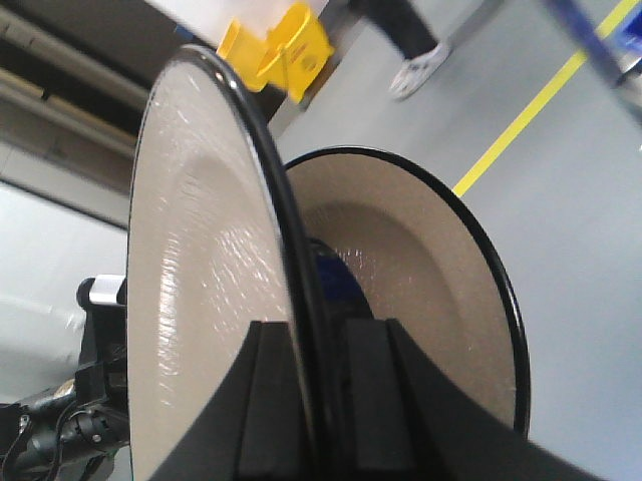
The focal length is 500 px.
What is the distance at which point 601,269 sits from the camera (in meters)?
1.236

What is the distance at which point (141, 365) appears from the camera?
0.777 feet

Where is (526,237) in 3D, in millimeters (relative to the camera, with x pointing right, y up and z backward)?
(593, -35, -1435)

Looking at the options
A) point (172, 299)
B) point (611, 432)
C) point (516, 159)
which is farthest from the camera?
point (516, 159)

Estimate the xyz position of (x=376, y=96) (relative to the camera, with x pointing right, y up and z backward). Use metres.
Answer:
(0.287, 0.651, -2.501)

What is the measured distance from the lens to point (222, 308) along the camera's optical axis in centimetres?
19.8

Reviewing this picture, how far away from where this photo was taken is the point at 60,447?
1.301 ft

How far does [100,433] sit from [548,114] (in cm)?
156.8

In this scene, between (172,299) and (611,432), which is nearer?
(172,299)

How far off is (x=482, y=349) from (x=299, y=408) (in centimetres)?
13.0

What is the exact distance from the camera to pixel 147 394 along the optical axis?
0.231m

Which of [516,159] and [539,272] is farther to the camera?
[516,159]

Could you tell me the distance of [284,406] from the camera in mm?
82

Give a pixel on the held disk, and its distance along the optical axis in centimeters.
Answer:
(202, 252), 20.8 centimeters

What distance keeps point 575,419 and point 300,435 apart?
126.3 centimetres

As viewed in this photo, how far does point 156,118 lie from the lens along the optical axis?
19.4cm

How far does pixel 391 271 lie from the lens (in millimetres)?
229

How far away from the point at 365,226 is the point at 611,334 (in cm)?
114.8
